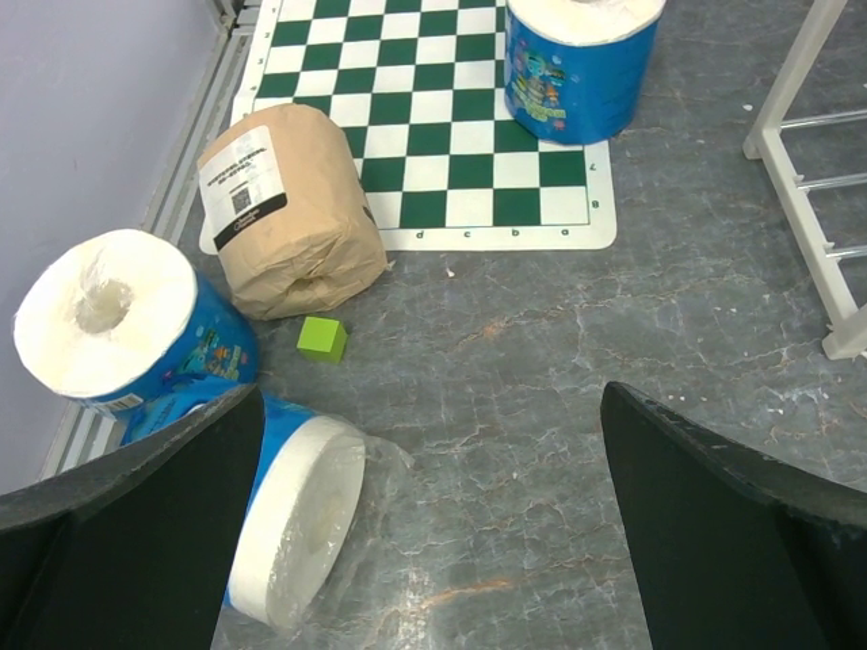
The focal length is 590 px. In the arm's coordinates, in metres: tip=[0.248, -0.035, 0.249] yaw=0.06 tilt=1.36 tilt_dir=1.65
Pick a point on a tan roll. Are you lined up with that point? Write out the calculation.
Tan roll: at (285, 202)
Going straight down, the gripper lands at: (480, 535)
Offset right in the picture ≈ -0.109 m
Offset up in the picture ≈ 0.186 m
Picture right, in the arm's axes = (cos(yaw), sin(yaw)) = (cos(0.06), sin(0.06)) = (0.998, 0.060)
Picture up, in the arm's axes = (-sin(yaw), cos(yaw)) = (-0.060, 0.998)
Move = offset right · picture right + offset up · picture up = -0.109 · (0.998, 0.060) + 0.186 · (-0.060, 0.998) = (-0.120, 0.179) m
New position = tip + move = (0.248, -0.035) + (-0.120, 0.179) = (0.128, 0.144) m
Distance to move = √((-0.120)² + 0.179²) = 0.216 m
Lined up (within 0.02 m)? 0.216 ≥ 0.02, so no
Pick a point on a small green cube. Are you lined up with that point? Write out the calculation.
Small green cube: at (321, 344)
Going straight down, the gripper lands at: (480, 535)
Offset right in the picture ≈ -0.104 m
Offset up in the picture ≈ 0.124 m
Picture right, in the arm's axes = (cos(yaw), sin(yaw)) = (cos(0.06), sin(0.06)) = (0.998, 0.060)
Picture up, in the arm's axes = (-sin(yaw), cos(yaw)) = (-0.060, 0.998)
Move = offset right · picture right + offset up · picture up = -0.104 · (0.998, 0.060) + 0.124 · (-0.060, 0.998) = (-0.111, 0.118) m
New position = tip + move = (0.248, -0.035) + (-0.111, 0.118) = (0.137, 0.083) m
Distance to move = √((-0.111)² + 0.118²) = 0.162 m
Lined up (within 0.02 m)? 0.162 ≥ 0.02, so no
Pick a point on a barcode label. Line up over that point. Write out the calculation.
Barcode label: at (241, 199)
Going straight down, the gripper lands at: (480, 535)
Offset right in the picture ≈ -0.142 m
Offset up in the picture ≈ 0.196 m
Picture right, in the arm's axes = (cos(yaw), sin(yaw)) = (cos(0.06), sin(0.06)) = (0.998, 0.060)
Picture up, in the arm's axes = (-sin(yaw), cos(yaw)) = (-0.060, 0.998)
Move = offset right · picture right + offset up · picture up = -0.142 · (0.998, 0.060) + 0.196 · (-0.060, 0.998) = (-0.153, 0.187) m
New position = tip + move = (0.248, -0.035) + (-0.153, 0.187) = (0.095, 0.152) m
Distance to move = √((-0.153)² + 0.187²) = 0.242 m
Lined up to begin with (within 0.02 m)? 0.242 ≥ 0.02, so no
